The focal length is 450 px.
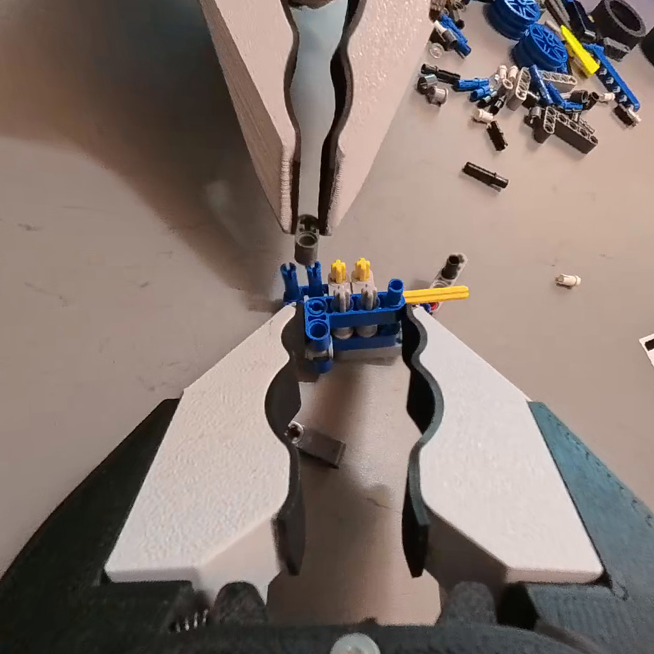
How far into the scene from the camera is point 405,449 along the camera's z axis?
159 millimetres

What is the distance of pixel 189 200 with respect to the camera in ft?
0.568

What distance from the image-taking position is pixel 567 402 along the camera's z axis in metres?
0.191

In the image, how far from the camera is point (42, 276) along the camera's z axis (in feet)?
0.479

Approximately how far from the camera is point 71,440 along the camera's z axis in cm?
13.0

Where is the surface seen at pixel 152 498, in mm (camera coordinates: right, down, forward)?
(-27, 28, 73)

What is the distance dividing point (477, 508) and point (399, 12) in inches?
5.01

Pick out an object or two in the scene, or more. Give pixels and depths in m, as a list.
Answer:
- grey table (50, 276): 0.147 m
- bush (307, 245): 0.146 m
- yellow axle (436, 293): 0.154 m

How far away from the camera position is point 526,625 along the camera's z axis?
5.8 centimetres

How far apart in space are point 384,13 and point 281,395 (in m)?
0.106

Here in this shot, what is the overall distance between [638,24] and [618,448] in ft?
1.107

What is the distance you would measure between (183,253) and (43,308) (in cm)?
4.6

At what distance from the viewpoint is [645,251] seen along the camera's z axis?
254 mm

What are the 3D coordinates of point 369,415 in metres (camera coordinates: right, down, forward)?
(0.016, 0.033, 0.161)

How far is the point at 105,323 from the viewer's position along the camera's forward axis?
146 mm
